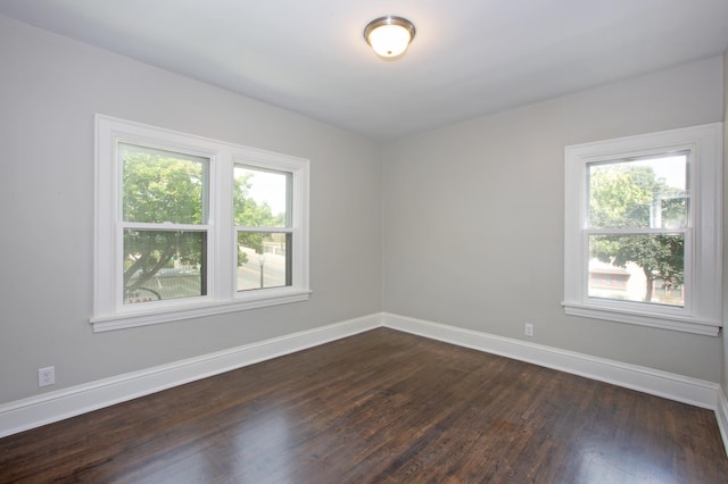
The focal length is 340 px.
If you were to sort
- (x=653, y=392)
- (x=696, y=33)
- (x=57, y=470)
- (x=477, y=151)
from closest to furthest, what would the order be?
1. (x=57, y=470)
2. (x=696, y=33)
3. (x=653, y=392)
4. (x=477, y=151)

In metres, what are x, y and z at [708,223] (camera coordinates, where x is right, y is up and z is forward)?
(2.66, 0.14, 2.62)

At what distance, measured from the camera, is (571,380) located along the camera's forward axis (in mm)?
3092

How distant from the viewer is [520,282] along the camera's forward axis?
12.0 feet

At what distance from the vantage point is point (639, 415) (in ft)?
8.20

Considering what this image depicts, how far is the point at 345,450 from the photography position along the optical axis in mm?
2061

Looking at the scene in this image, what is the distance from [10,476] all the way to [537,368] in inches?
154

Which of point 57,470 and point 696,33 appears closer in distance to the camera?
point 57,470

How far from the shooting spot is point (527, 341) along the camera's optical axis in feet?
11.8

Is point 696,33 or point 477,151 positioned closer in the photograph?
point 696,33

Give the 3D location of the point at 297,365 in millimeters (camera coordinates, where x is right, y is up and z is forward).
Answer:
(-670, -1243, 3416)

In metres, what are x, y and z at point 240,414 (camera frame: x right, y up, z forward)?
(-0.90, -1.26, 2.47)

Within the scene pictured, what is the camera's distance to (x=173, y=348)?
294cm

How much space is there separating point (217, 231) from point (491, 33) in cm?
279

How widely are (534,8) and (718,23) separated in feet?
4.19

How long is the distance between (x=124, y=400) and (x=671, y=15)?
467 centimetres

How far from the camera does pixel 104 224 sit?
2584 millimetres

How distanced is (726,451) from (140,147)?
15.2 ft

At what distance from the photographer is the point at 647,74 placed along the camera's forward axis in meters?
2.88

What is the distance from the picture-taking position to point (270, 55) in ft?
8.68

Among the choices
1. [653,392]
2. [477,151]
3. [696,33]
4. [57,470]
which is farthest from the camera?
[477,151]

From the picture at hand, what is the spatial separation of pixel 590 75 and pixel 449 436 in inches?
123

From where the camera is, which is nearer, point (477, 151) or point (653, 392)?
point (653, 392)
